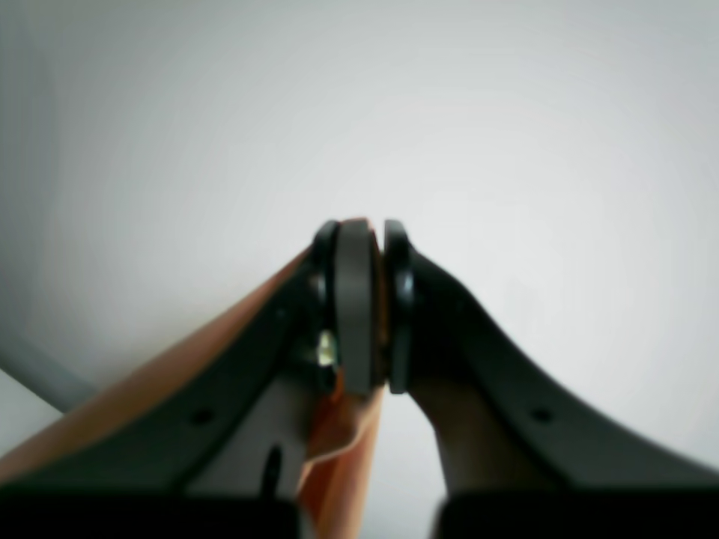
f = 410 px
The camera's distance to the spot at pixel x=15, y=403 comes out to 0.553m.
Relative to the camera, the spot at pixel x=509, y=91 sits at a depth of 0.541m.
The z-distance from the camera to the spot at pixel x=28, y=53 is 0.581m.
